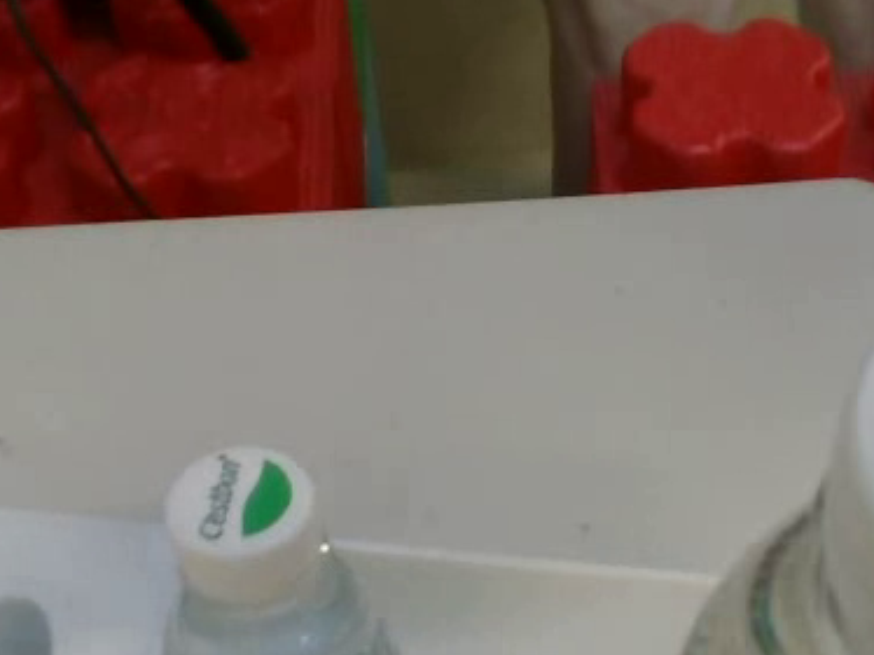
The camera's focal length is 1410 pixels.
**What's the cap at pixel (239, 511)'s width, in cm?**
Around 3.0 cm, I'd say.

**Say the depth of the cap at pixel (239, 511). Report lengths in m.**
Roughly 0.301 m.

